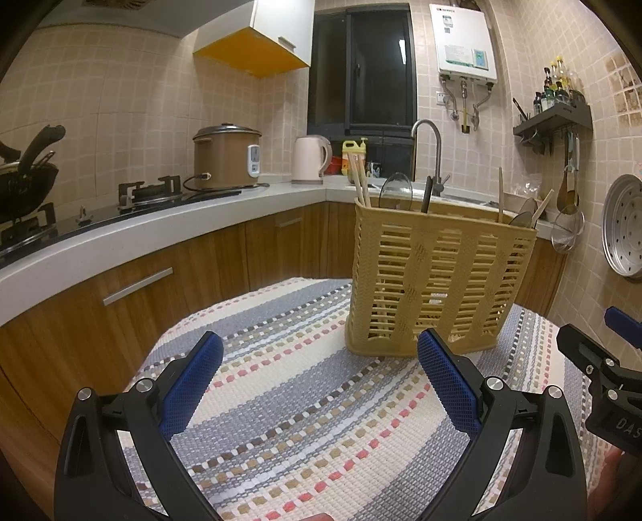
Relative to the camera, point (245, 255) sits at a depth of 59.1 cm.
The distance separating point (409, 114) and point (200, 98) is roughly 117.1 cm.
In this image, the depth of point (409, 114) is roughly 122.2 cm.
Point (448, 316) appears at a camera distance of 21.1 cm.
